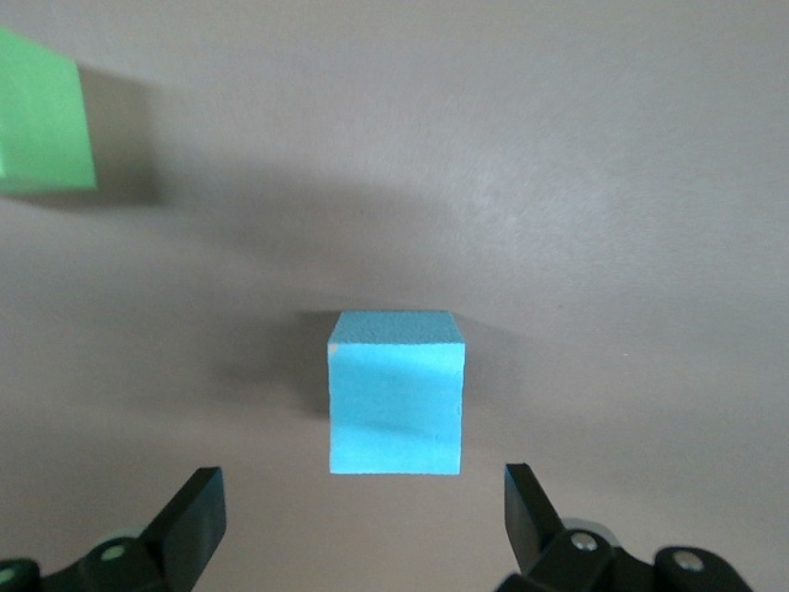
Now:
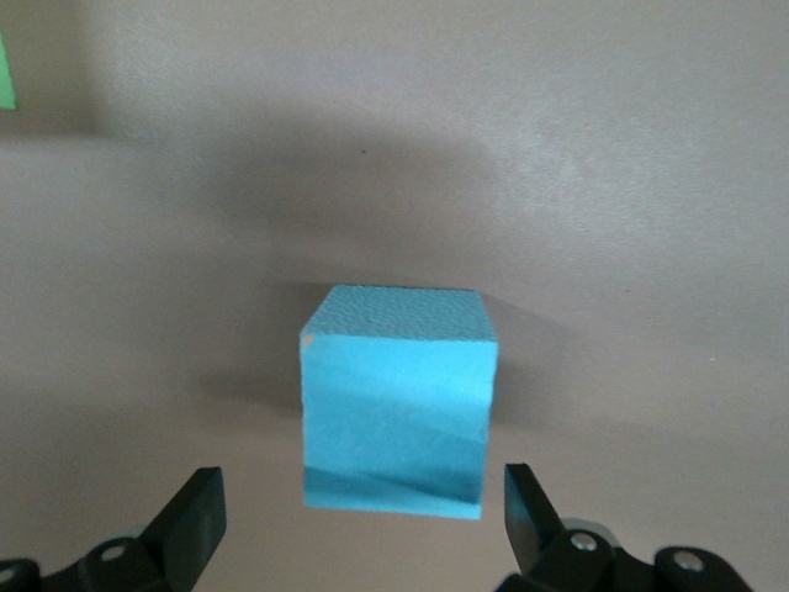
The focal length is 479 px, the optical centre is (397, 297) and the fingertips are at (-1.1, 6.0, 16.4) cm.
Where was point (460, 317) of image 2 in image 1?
[438, 329]
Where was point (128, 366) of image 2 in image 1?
[173, 383]
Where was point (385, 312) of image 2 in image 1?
[384, 328]
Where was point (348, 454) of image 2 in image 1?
[363, 430]
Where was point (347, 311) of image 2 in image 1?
[356, 328]
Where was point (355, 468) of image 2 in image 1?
[368, 441]
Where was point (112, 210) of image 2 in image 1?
[167, 261]
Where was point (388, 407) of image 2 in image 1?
[390, 395]
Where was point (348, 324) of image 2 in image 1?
[359, 337]
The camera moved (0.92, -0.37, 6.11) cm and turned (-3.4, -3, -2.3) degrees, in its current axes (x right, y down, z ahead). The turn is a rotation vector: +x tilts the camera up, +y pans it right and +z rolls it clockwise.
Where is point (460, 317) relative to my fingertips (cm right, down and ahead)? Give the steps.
In image 1: (438, 329)
Lens distortion: small
Without the rotation = (438, 329) rotated by (3.4, 3, 2.3) degrees = (463, 303)
Disparity in y = 303 − 317 = -14 px
Pixels from centre = 303 − 297 = 6 px
Depth = (focal length × move down − pixels from centre × move ahead) / disparity = (479 × (-0.37) − 6 × 6.11) / (-14) = (-177.23 − 36.66) / (-14) = -213.89 / (-14) = 15.3 cm
Right of the camera = (x − centre x) × depth / focal length = (460 − 397) × 15.3 / 479 = 2.0 cm
Down from the camera = (y − centre y) × depth / focal length = (317 − 297) × 15.3 / 479 = 0.6 cm
From the fingertips = (right, down, depth) − fingertips = (2.0, 0.6, 15.3) − (-1.1, 6.0, 16.4) = (3.1, -5.4, -1.1) cm
Would closing now pinch that exact spot? no
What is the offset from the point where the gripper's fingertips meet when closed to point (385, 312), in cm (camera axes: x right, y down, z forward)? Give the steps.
In image 1: (384, 328)
Lens distortion: small, but there's too little parallax to triangulate reliably
Estimated depth ≈ 16.0 cm
Right of the camera = (x − centre x) × depth / focal length = (385 − 397) × 16.0 / 479 = -0.4 cm
Down from the camera = (y − centre y) × depth / focal length = (312 − 297) × 16.0 / 479 = 0.5 cm
From the fingertips = (right, down, depth) − fingertips = (-0.4, 0.5, 16.0) − (-1.1, 6.0, 16.4) = (0.7, -5.5, -0.4) cm
Would closing now pinch that exact spot? no
